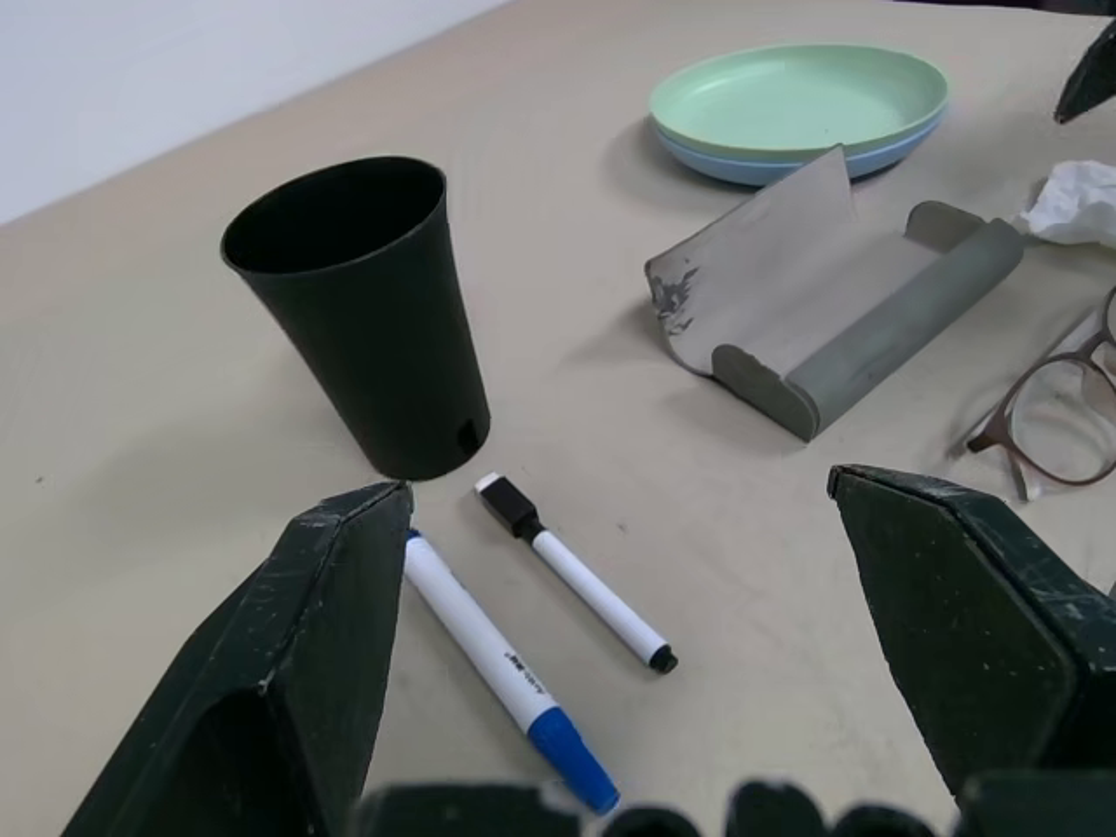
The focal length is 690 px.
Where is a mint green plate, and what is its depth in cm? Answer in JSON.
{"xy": [794, 96], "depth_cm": 48.6}
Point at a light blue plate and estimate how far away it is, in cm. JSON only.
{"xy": [750, 170], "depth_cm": 40.5}
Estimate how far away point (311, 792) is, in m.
0.063
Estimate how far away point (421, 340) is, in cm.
23.6
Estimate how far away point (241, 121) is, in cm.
63.1
